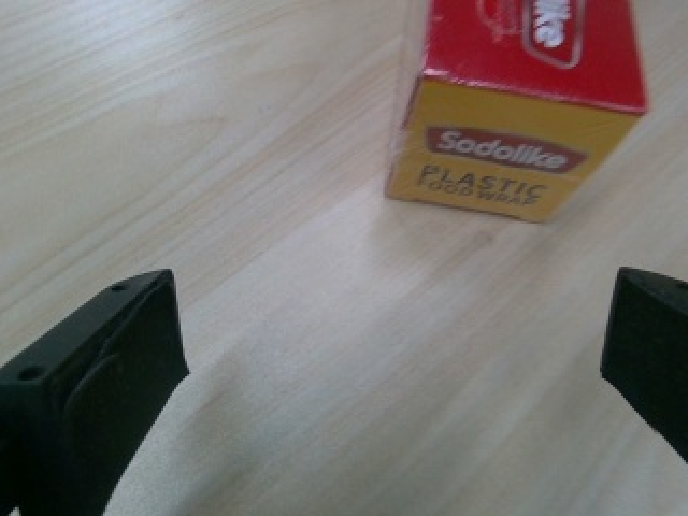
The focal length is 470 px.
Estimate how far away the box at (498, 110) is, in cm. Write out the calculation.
True size ≈ 5.5 cm
Edge pixels: (407, 110), (646, 110)
Apparent size = 646 - 407 = 239 px
Depth = focal length * true size / apparent size = 470 * 5.5 / 239 = 10.8 cm
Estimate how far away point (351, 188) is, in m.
0.151
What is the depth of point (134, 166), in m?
0.148
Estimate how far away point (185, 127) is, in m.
0.156
